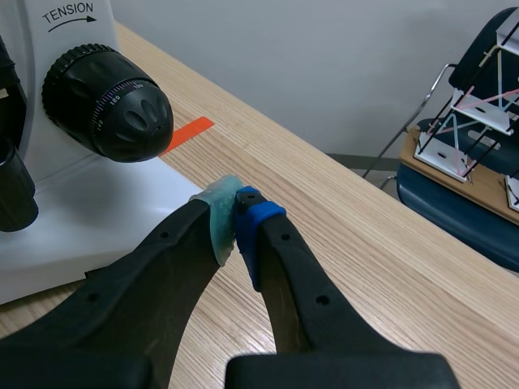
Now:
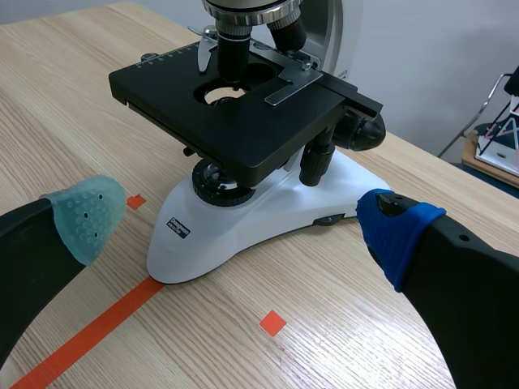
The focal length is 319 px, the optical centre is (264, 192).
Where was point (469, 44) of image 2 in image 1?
[413, 30]
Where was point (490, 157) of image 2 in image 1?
[429, 157]
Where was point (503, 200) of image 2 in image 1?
[414, 225]
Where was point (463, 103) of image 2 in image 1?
[407, 95]
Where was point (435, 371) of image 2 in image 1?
out of view
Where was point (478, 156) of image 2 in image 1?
[417, 154]
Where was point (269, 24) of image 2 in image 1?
out of view
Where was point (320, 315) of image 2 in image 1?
out of view
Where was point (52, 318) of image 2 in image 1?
out of view
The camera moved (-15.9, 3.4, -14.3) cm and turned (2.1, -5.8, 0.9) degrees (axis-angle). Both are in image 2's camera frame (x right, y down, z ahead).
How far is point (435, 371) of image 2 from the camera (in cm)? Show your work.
In image 1: out of view, so can't triangulate
Estimated depth ≈ 29.6 cm
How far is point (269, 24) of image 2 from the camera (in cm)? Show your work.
In image 1: out of view, so can't triangulate
Estimated depth ≈ 24.3 cm
